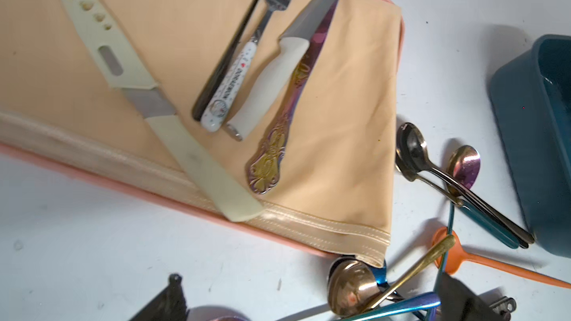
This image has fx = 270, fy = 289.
Compared with the jaws, the white-handled knife @ (273, 78) is off to the left.
The distance from the camera to the white-handled knife @ (273, 78) comes out to 23.0 cm.
To point straight at the white-handled knife @ (273, 78), the robot's hand shifts in its camera picture up.
